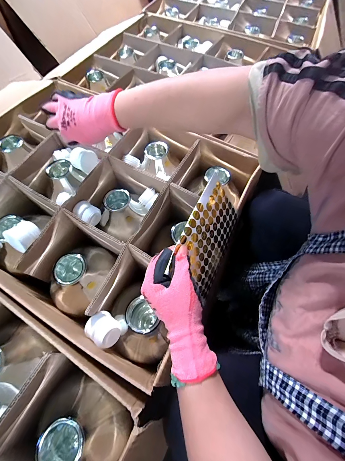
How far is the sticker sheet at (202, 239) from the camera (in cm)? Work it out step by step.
Edge pixels: (217, 172), (202, 305)
Real size ≈ 20.2 cm
Size in the image = √((217 - 202)² + (305 - 172)²) = 134 px
Focal length ≈ 210 px
Depth = focal length × real size / size in the image = 210 × 20.2 / 134 = 31.7 cm
